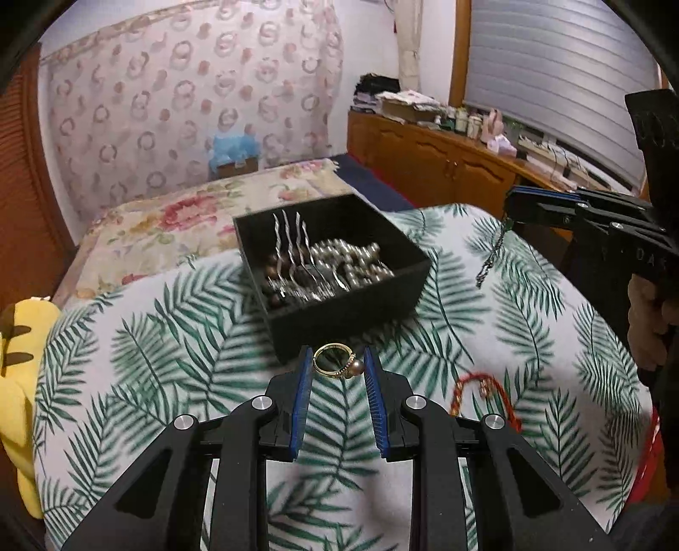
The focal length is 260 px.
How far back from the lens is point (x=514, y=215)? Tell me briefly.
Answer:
The camera's distance to point (x=514, y=215) comes out to 12.2 cm.
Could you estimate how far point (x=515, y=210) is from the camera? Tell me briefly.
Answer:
From the lens, point (x=515, y=210) is about 12.0 cm away.
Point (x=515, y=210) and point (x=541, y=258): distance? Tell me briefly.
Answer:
Point (x=515, y=210) and point (x=541, y=258) are 27.4 cm apart.
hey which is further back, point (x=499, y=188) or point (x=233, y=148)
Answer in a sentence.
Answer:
Checking point (x=499, y=188) against point (x=233, y=148), the farther from the camera turns out to be point (x=233, y=148).
